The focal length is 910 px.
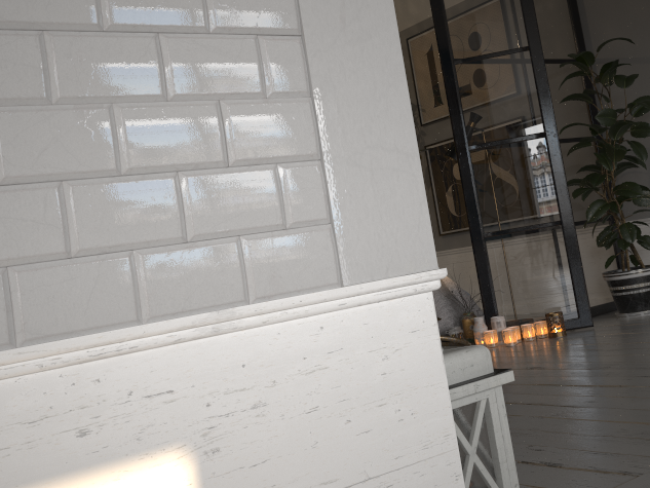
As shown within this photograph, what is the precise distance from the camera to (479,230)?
560cm

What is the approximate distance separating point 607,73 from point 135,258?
479 centimetres

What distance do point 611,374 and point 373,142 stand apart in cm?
240

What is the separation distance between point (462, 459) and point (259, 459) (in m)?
0.69

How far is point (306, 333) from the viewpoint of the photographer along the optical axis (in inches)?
65.6

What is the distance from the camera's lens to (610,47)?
20.3 feet

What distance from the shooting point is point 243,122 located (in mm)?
1610

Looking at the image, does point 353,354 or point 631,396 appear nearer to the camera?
point 353,354

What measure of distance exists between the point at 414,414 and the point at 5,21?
101 cm

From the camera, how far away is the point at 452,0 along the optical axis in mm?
5623

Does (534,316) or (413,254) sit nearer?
(413,254)

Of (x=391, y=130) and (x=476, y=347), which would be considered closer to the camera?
(x=391, y=130)

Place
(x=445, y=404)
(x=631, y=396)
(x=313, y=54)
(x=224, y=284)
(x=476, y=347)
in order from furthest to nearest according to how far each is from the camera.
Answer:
(x=631, y=396) → (x=476, y=347) → (x=445, y=404) → (x=313, y=54) → (x=224, y=284)

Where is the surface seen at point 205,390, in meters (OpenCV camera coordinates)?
(-0.19, 0.24, 1.55)

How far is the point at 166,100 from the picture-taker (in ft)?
5.07

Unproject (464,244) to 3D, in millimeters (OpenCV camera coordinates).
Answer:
(1198, 1, 7763)

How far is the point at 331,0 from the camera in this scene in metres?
1.74

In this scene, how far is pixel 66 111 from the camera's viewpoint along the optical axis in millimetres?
1447

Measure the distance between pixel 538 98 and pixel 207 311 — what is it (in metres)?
4.35

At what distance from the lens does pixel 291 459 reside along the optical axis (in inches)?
63.9

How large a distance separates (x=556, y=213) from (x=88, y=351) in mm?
4443

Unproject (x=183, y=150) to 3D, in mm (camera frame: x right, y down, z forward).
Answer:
(-237, -158, 1544)

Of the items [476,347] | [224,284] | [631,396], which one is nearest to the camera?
[224,284]
